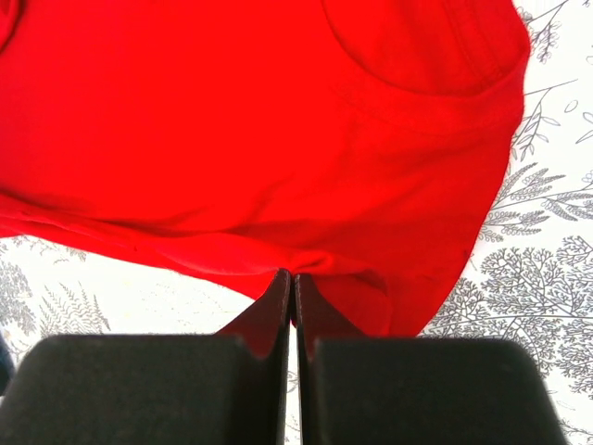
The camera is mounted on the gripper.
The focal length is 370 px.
Estimate depth: pixel <393, 19>. Roughly is fine.
194mm
Need depth of pixel <340, 139> from the camera. Roughly is fine.
218mm
So how far is pixel <427, 174> from pixel <340, 92>? Roughly is fine.
70mm
Could you figure out which of pixel <1, 327> and pixel <427, 174> is farther away?
pixel <1, 327>
Roughly how far is pixel <291, 177> from pixel <1, 327> in the actual scene? Roughly is fine.
533mm
Judging from the image, how far is pixel <340, 139> from pixel <265, 273>? Roughly is fine.
103mm
Seen from the camera, which is farther off, pixel <265, 273> or pixel <340, 92>?
pixel <265, 273>
